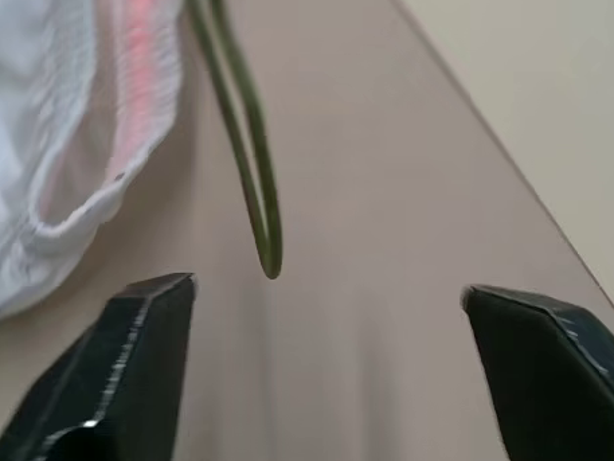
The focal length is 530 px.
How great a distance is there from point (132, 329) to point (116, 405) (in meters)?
0.01

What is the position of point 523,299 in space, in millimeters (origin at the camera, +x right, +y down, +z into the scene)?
(34, 11, 84)

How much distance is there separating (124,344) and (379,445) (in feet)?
0.52

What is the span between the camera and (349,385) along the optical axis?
0.678ft

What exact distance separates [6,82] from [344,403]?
180mm

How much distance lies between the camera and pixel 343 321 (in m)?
0.22

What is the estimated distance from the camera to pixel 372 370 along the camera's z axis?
212 mm

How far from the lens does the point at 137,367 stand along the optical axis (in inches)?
2.49

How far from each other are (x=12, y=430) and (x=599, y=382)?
0.223 ft

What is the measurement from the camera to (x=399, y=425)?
0.20 m

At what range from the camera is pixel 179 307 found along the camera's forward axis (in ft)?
0.29

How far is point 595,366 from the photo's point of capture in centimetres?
6.5

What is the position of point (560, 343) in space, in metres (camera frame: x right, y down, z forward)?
(0.034, 0.015, 0.070)

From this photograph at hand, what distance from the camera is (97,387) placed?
0.193ft

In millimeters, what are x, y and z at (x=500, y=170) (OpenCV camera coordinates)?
(102, -31, 285)

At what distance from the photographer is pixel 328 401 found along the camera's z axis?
20.1 centimetres
